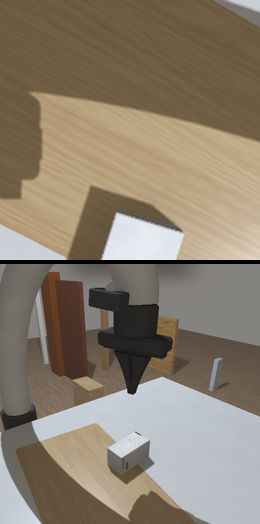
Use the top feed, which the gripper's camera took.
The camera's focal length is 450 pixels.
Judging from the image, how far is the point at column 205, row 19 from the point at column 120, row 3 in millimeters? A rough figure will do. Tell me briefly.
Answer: Straight line: 60 millimetres.
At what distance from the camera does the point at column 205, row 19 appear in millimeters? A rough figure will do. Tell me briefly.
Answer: Roughly 327 millimetres from the viewpoint.
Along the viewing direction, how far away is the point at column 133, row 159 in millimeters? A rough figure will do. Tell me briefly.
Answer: Close to 316 millimetres.
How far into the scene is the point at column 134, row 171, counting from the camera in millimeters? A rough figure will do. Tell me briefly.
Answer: About 315 millimetres.
